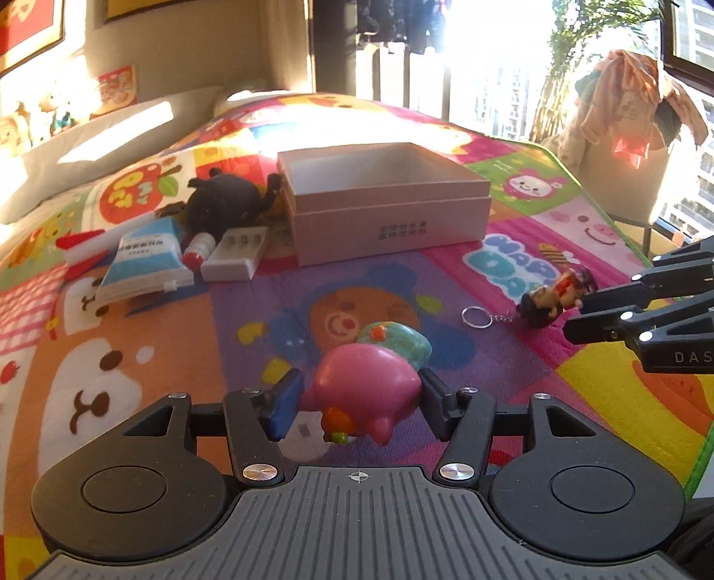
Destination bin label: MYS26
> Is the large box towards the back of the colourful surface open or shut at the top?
Open at the top
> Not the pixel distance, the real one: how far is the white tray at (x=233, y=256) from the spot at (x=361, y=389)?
8.7 inches
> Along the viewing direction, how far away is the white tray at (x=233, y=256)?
11.4 inches
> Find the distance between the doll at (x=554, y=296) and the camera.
7.7 inches
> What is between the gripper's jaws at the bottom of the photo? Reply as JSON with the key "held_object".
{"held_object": "shiny pink rounded toy with green and orange parts"}
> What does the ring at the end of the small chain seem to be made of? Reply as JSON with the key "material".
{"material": "metal"}
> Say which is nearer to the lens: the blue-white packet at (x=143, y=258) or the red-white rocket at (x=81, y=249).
The blue-white packet
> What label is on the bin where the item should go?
MYS26
